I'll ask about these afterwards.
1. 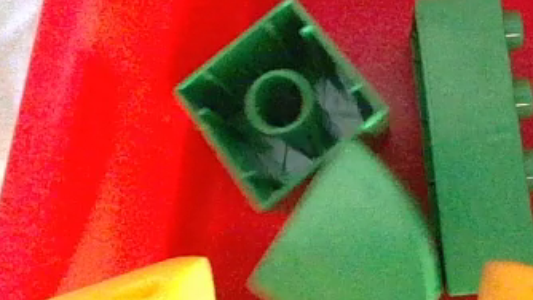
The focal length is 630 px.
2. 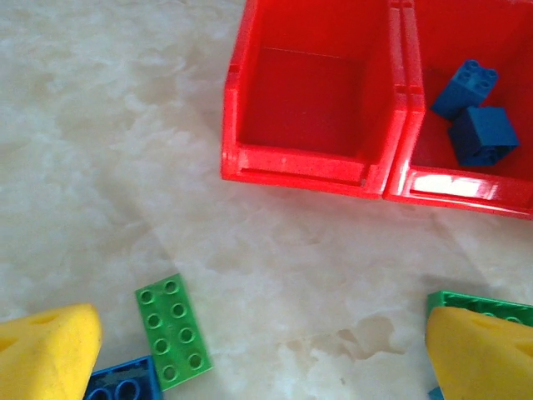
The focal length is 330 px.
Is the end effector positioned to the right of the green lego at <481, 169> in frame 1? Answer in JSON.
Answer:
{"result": false}
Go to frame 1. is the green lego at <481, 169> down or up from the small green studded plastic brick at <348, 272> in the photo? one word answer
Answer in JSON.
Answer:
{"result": "up"}
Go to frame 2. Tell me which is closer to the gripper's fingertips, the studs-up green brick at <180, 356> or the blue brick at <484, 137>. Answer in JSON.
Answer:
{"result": "studs-up green brick"}
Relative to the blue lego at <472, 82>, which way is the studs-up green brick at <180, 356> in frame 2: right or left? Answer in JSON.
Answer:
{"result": "left"}
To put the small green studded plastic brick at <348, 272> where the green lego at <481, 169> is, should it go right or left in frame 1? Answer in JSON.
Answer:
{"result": "right"}
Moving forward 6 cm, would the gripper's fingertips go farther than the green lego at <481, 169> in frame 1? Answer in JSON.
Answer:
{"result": true}
